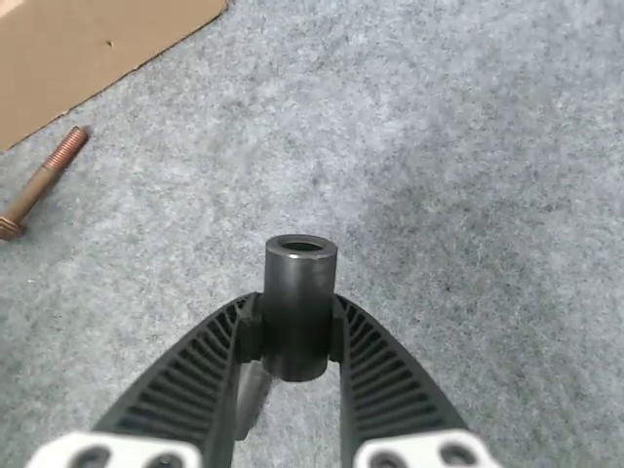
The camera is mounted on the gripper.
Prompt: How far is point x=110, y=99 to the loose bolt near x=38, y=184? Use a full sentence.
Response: Between point x=110, y=99 and the loose bolt near x=38, y=184, the distance is 65 mm.

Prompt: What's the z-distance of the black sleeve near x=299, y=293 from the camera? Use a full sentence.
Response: The depth of the black sleeve near x=299, y=293 is 118 mm.

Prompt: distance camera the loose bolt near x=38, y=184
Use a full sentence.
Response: The depth of the loose bolt near x=38, y=184 is 246 mm.

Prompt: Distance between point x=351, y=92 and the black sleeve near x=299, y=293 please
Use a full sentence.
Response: A straight line from point x=351, y=92 to the black sleeve near x=299, y=293 would be 148 mm long.

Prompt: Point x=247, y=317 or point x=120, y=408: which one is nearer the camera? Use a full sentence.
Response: The nearer to the camera, of point x=247, y=317 and point x=120, y=408, is point x=120, y=408.

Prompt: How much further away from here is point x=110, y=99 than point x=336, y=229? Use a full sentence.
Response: From the camera, point x=110, y=99 is more distant than point x=336, y=229 by 51 mm.

